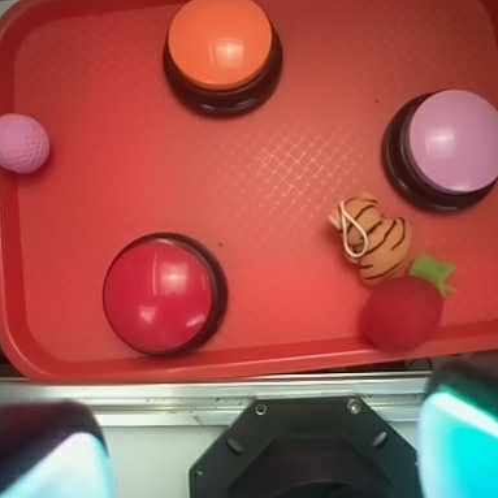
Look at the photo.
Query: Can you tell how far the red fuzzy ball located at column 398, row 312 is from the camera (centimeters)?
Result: Approximately 27.7cm.
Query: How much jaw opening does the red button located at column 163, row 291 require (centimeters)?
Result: Approximately 7.1cm.
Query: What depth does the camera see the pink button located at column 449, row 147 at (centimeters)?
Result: Approximately 28.2cm.
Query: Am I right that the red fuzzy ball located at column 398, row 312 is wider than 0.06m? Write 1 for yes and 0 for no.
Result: 0
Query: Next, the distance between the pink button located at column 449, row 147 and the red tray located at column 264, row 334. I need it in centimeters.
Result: Approximately 17.9cm.
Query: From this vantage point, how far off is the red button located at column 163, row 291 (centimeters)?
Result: Approximately 27.1cm.
